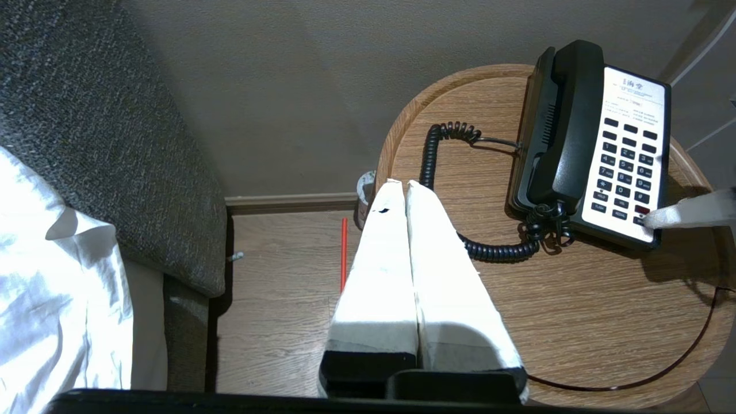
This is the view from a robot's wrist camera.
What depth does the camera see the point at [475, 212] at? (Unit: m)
0.401 meters

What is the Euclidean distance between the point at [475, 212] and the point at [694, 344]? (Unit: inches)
9.8 inches

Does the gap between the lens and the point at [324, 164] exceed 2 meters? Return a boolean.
false

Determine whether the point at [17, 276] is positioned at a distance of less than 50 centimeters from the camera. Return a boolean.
true

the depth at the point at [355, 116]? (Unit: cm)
69.8 centimeters

